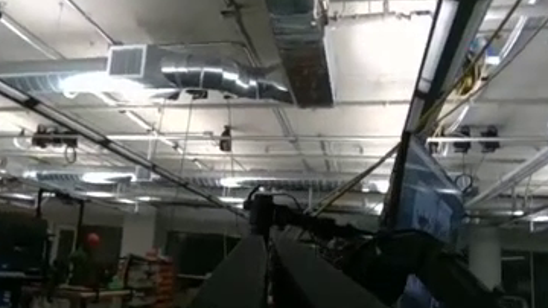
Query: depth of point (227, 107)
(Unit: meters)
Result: Approximately 4.640 meters.
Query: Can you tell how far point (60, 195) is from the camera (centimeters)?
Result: That's 479.6 centimeters.
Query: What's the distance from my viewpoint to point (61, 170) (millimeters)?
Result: Depth: 5037 millimeters.
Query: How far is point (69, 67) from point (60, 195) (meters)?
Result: That's roughly 1.784 meters.
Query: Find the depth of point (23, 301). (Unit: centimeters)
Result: 390.2 centimeters, roughly.
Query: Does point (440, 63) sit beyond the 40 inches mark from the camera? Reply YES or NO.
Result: YES
